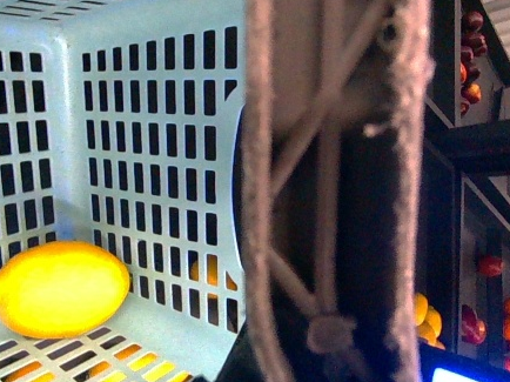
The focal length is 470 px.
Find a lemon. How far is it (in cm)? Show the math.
Pixel: (60, 288)
Edge pixels: (38, 247), (81, 333)
Size in pixels = √((81 − 38)² + (333 − 247)²) = 96 px
Actual size ≈ 6.3 cm
Distance from the camera = focal length × actual size / size in pixels = 470 × 6.3 / 96 = 30.8 cm
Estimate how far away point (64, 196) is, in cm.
34.0
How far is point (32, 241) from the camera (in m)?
0.326
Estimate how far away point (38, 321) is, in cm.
29.2
